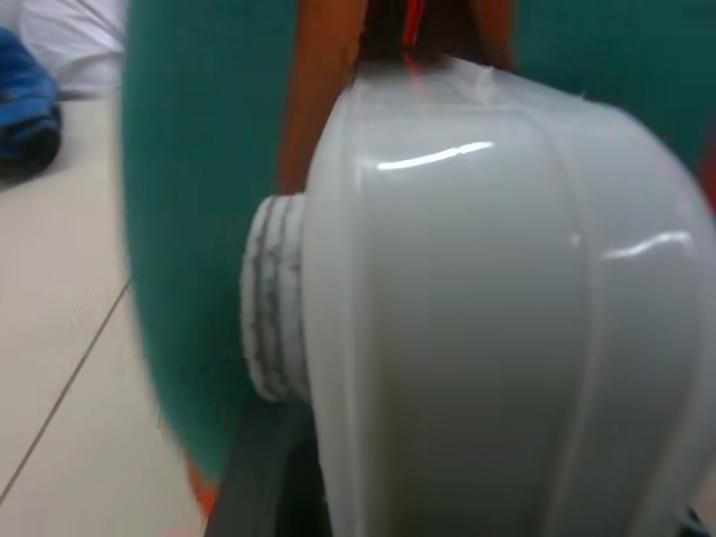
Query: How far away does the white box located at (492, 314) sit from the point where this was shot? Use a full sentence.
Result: From the lens, the white box located at (492, 314) is about 5.0 centimeters away.
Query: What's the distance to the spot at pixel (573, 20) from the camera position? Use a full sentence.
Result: The distance from the camera to the spot at pixel (573, 20) is 6.7 centimeters.
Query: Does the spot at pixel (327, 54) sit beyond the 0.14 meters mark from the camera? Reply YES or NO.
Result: NO
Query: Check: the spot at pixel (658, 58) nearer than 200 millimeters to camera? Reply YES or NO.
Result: YES
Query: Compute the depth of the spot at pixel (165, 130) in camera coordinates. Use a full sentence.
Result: Looking through the camera, the spot at pixel (165, 130) is about 6.7 centimeters away.
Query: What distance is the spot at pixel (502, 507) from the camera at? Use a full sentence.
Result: Measured from the camera, the spot at pixel (502, 507) is 5.3 centimeters away.
